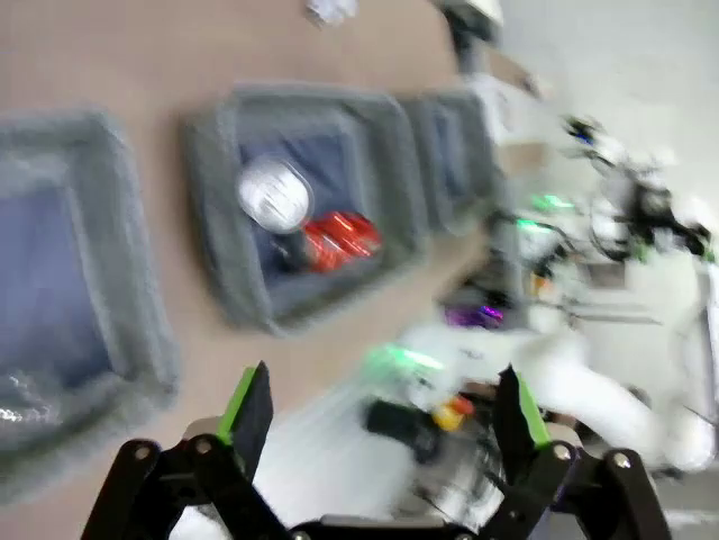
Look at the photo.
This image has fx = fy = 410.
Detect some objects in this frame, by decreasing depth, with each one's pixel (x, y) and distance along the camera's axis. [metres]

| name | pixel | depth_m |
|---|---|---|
| gray fabric storage bin | [454, 146] | 0.806 |
| gray fabric storage bin | [355, 150] | 0.545 |
| red packaged item | [325, 244] | 0.446 |
| round silver lid | [273, 194] | 0.308 |
| gray fabric storage bin | [88, 351] | 0.275 |

